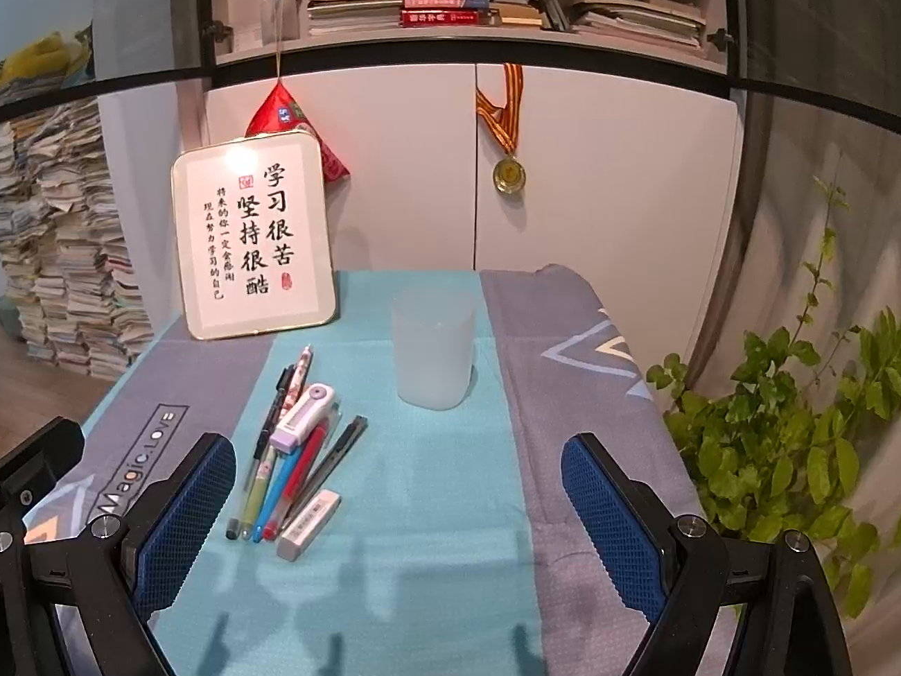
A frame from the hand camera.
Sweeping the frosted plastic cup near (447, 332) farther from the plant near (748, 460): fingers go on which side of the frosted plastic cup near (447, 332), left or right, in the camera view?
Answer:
Right.
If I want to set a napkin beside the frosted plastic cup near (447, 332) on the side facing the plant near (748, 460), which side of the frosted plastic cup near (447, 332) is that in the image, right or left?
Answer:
Right.
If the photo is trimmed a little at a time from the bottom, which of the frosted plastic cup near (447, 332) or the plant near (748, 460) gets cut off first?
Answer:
The plant.
